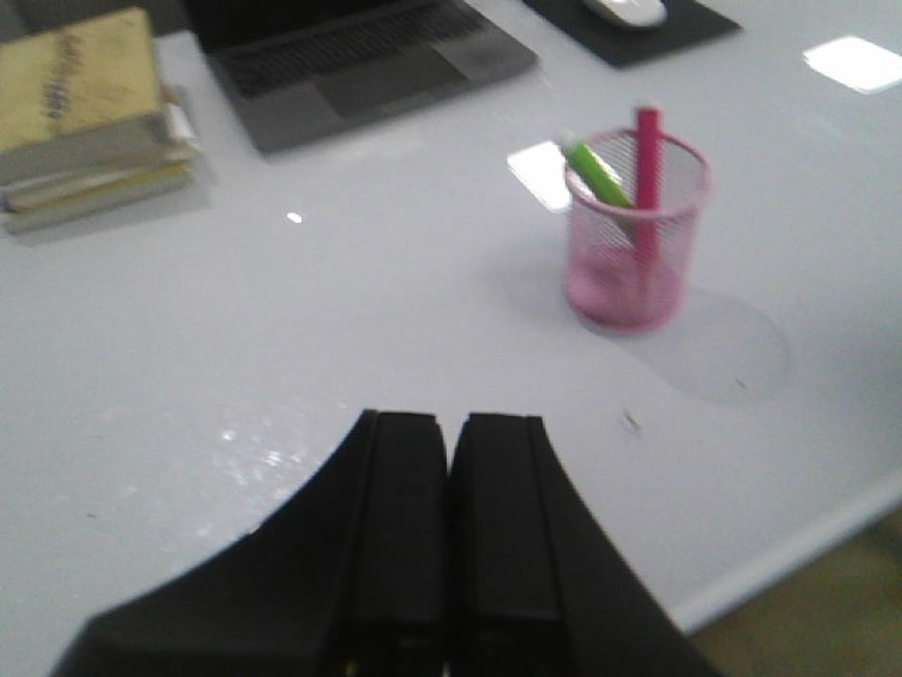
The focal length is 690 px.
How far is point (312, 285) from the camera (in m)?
0.51
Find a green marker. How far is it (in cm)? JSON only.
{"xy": [578, 154], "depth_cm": 40.5}
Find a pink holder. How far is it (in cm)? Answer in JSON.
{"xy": [625, 288], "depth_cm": 43.1}
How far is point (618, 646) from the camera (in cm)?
6.6
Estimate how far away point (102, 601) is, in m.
0.36
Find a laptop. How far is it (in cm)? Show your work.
Position in the image: (307, 69)
Endpoints: (216, 76), (509, 76)
Size in the image = 509 - 216 = 293 px
Actual size ~ 30.2 cm
Distance = focal length * actual size / size in the image = 690 * 30.2 / 293 = 71.1 cm
